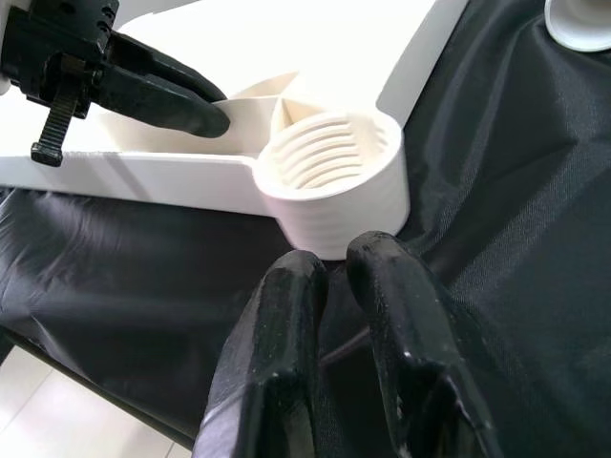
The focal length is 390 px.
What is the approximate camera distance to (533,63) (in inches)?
7.18

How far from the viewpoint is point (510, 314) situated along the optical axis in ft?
0.369

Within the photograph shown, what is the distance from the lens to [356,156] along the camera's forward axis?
0.151 meters

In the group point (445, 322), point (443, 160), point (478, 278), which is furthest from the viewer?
point (443, 160)

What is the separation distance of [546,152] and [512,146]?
14 mm

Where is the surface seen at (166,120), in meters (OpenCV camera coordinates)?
(-0.072, -0.053, 0.199)

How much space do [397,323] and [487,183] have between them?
0.351 ft

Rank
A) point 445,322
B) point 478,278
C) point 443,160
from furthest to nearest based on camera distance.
1. point 443,160
2. point 478,278
3. point 445,322

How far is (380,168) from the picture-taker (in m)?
0.119

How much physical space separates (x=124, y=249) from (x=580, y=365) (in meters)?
0.209

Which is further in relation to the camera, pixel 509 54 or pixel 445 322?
pixel 509 54

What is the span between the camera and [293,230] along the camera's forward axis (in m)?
0.145

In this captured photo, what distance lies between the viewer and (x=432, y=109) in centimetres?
18.8

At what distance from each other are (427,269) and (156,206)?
19.1 centimetres

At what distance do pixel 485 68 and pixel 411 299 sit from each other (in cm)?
17.7

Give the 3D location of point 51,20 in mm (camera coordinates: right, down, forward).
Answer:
(-101, -81, 154)

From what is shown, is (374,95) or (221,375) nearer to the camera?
(221,375)

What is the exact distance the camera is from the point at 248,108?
8.07 inches

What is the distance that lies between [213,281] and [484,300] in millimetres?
113

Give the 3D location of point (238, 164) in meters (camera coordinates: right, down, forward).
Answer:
(-0.028, -0.024, 0.159)

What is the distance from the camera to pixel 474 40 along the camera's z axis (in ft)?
0.701

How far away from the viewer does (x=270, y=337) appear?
0.062 meters
